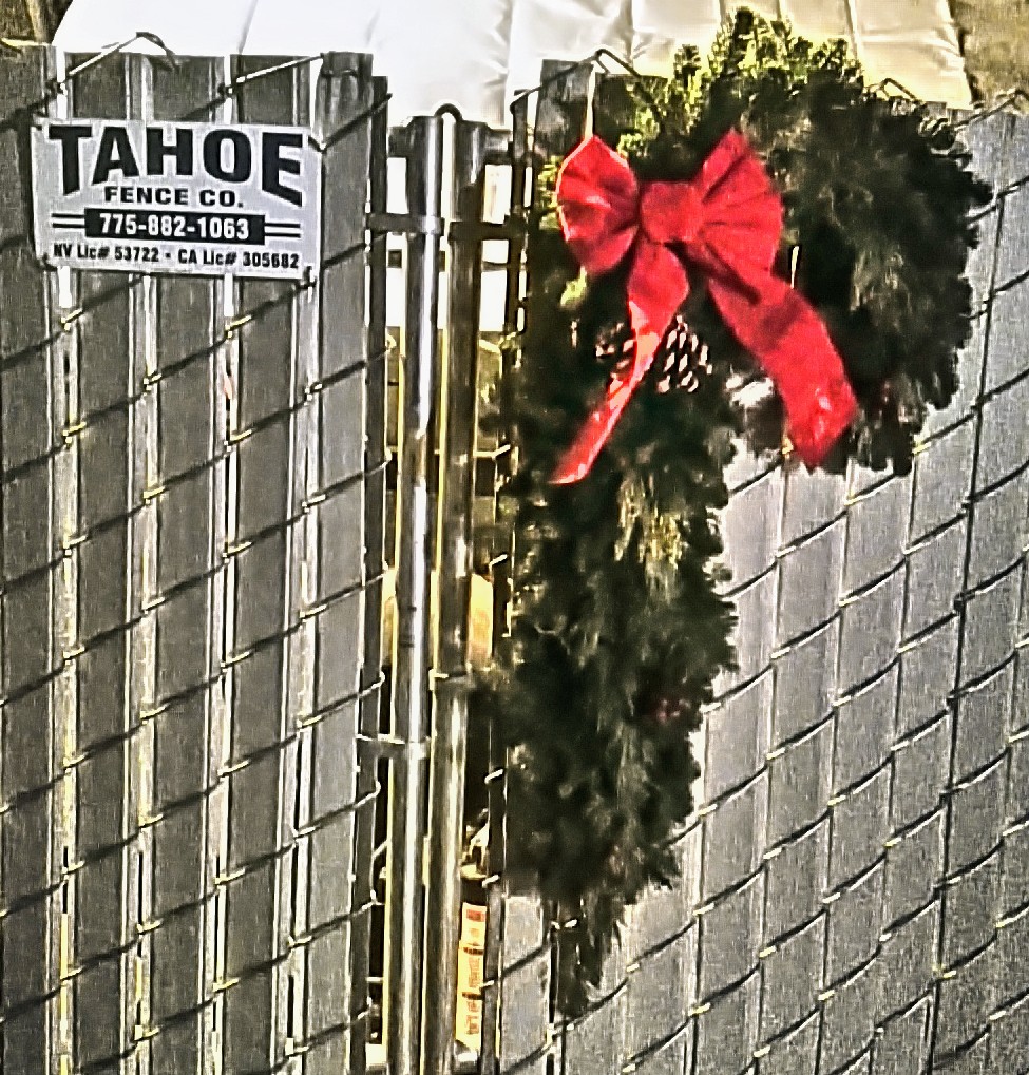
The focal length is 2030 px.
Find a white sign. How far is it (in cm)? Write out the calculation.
Location: (176, 196)
Opposite edges: (33, 188), (321, 208)
Size in pixels = √((321 − 33)² + (208 − 188)²) = 289 px
Physical size ≈ 30.9 cm
Distance from the camera = focal length × physical size ÷ size in pixels = 2030 × 30.9 ÷ 289 = 217.0 cm
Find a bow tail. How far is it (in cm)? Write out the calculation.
Location: (647, 331)
Opposite edges: (568, 484), (671, 251)
Size in pixels = √((671 − 568)² + (484 − 251)²) = 255 px
Physical size ≈ 26.4 cm
Distance from the camera = focal length × physical size ÷ size in pixels = 2030 × 26.4 ÷ 255 = 210.2 cm
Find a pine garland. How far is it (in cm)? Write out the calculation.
Location: (677, 447)
Opposite edges: (564, 1004), (842, 49)
Size in pixels = √((842 − 564)² + (1004 − 49)²) = 995 px
Physical size ≈ 106.1 cm
Distance from the camera = focal length × physical size ÷ size in pixels = 2030 × 106.1 ÷ 995 = 216.5 cm
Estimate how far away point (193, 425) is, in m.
2.205
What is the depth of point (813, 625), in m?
2.250
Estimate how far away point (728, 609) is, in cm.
221.2
